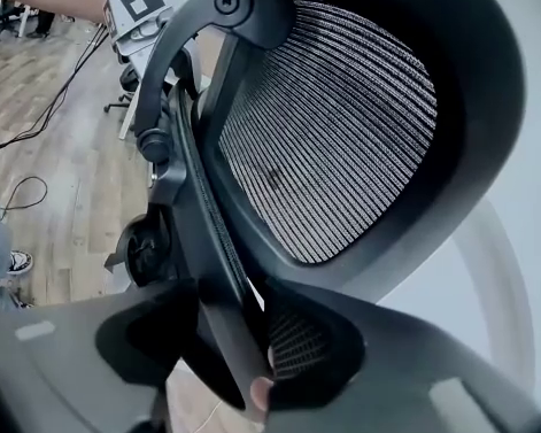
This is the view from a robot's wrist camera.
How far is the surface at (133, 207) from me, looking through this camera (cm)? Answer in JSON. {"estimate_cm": 99.5}
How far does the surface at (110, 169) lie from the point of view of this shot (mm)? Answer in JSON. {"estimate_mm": 951}
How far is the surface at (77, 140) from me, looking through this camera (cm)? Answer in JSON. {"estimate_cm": 76.2}
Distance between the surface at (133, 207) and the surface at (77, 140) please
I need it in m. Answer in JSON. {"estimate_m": 0.791}
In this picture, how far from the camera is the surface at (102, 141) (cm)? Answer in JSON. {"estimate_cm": 96.6}
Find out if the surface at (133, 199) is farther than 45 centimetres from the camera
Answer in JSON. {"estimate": true}
